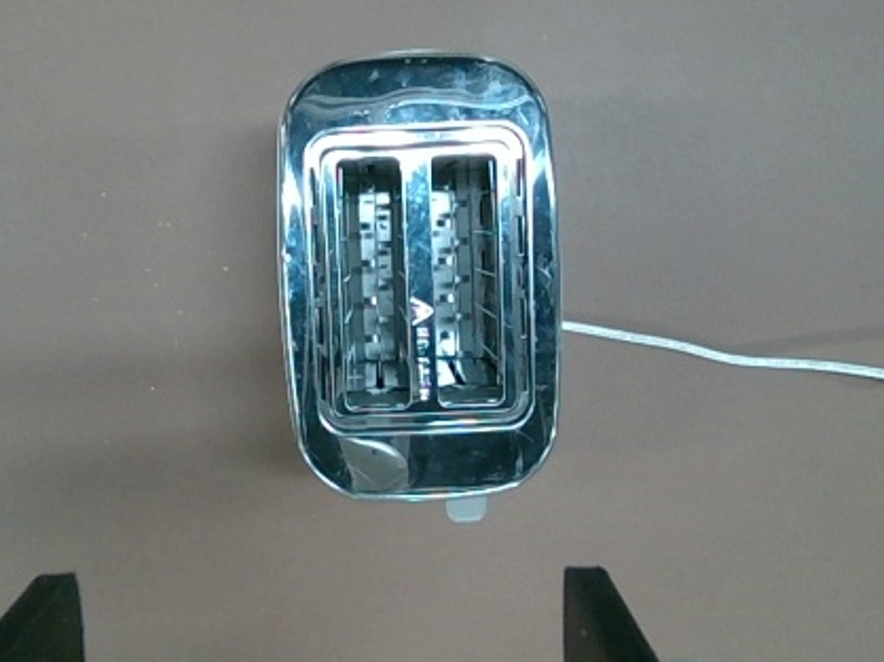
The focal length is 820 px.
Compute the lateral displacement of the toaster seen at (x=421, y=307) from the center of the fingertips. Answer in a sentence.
The sideways correction needed to align the end effector with the toaster seen at (x=421, y=307) is 3.8 centimetres right.
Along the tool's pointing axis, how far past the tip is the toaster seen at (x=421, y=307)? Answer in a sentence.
The axial distance from the jaws to the toaster seen at (x=421, y=307) is 29.8 centimetres.
